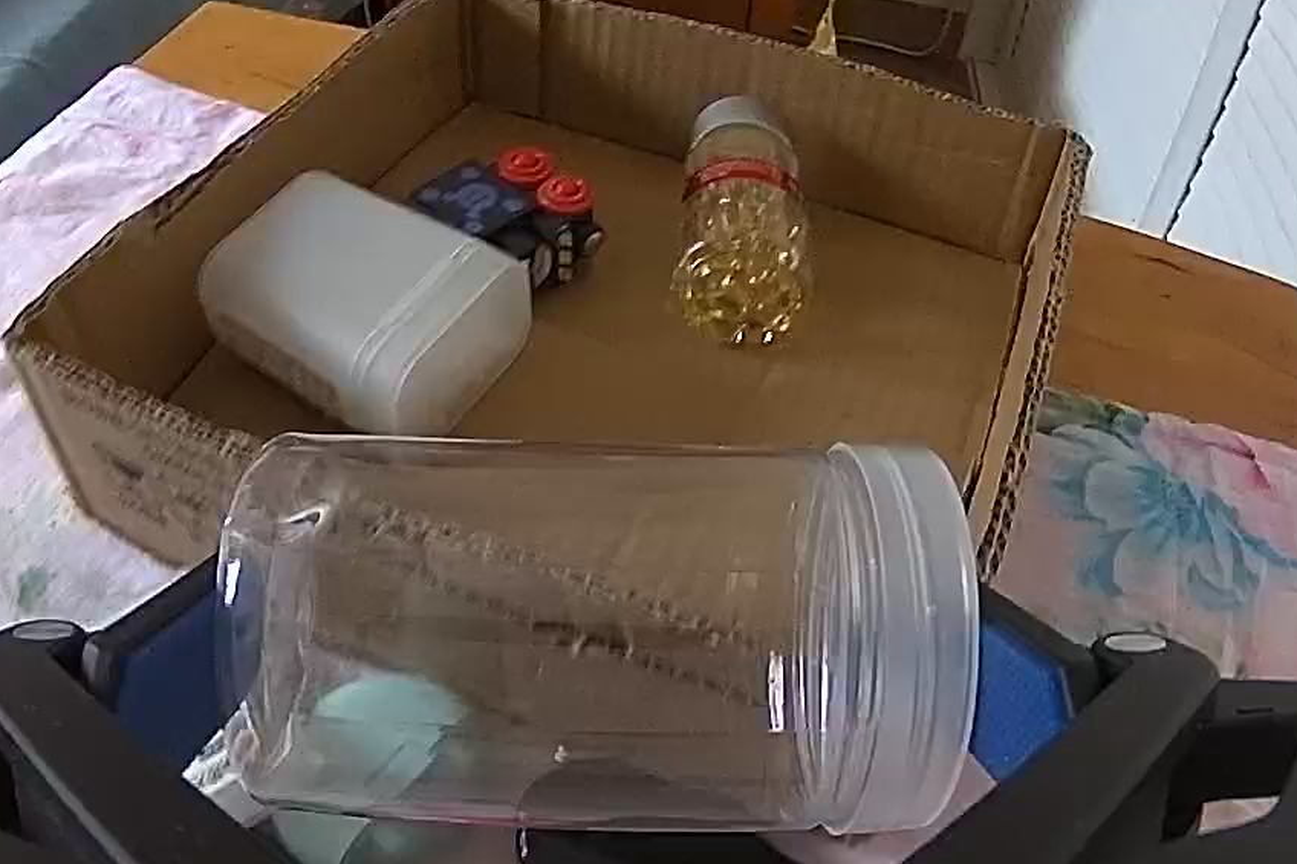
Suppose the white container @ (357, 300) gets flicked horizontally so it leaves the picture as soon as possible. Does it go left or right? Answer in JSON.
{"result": "left"}
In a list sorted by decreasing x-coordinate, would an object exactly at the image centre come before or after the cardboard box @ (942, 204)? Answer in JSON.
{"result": "after"}
